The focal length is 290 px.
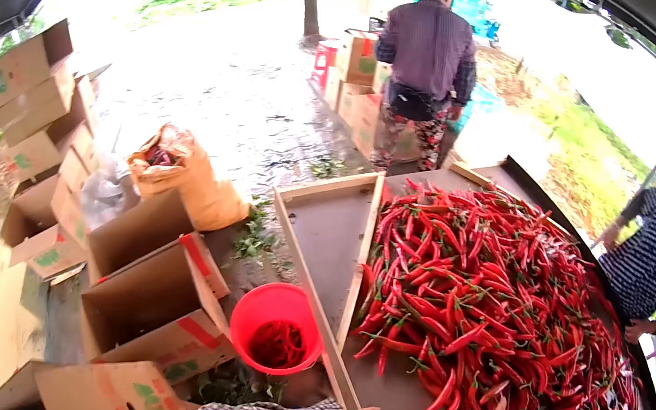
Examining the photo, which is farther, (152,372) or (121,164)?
(121,164)

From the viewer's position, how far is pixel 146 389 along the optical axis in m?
0.51

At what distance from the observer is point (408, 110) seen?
129.4 centimetres

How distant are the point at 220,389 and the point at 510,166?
1686mm

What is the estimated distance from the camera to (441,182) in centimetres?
102.9

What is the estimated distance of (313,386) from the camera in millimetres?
1103

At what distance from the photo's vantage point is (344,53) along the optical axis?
77.23 inches

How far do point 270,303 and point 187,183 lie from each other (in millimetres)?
648

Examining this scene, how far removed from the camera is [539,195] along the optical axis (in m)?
1.10

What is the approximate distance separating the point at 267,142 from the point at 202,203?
1033 mm

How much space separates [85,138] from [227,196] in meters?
1.28

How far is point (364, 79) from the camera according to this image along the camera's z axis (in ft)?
6.42

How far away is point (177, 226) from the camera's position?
98.5 centimetres

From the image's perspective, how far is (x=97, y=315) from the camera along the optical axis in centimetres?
82.2

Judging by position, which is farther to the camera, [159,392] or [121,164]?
[121,164]

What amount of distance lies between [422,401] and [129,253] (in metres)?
1.13

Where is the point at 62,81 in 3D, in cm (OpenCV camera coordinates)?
(-144.4, -76.7, 97.6)

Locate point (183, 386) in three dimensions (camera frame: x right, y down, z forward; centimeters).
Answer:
(-65.2, 80.6, 99.3)

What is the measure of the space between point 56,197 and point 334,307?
1.49 metres

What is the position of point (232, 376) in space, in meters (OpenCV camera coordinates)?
(-0.408, 0.733, 1.035)
